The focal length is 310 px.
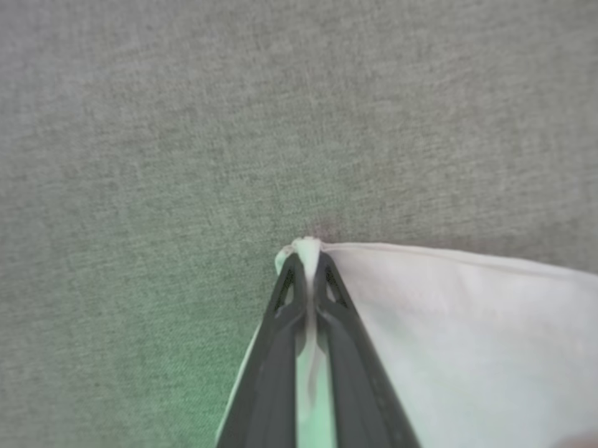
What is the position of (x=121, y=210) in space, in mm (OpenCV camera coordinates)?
(-54, -4, 95)

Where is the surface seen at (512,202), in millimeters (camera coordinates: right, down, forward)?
(64, -6, 88)

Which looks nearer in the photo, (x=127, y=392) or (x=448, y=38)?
(x=448, y=38)

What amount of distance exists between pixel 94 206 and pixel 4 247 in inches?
1.44

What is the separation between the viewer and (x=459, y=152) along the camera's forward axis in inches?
3.41

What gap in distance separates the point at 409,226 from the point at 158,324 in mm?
84

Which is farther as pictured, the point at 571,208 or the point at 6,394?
the point at 6,394

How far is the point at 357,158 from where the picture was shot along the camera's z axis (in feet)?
0.29

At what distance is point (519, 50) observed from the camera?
7.9 cm

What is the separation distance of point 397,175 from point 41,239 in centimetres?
11.3

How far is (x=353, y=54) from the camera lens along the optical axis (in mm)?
87

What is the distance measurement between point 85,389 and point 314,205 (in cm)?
9.9

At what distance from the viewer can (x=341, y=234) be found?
0.09m

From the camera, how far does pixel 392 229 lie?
0.301ft

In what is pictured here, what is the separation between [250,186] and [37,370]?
0.10m

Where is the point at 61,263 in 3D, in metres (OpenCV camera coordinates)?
(-0.075, 0.013, 0.099)

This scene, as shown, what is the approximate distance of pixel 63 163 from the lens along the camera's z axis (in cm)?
9.5

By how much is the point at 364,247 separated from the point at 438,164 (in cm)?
3.3

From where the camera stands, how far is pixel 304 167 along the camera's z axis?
0.09 meters

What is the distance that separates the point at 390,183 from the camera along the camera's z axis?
0.291ft
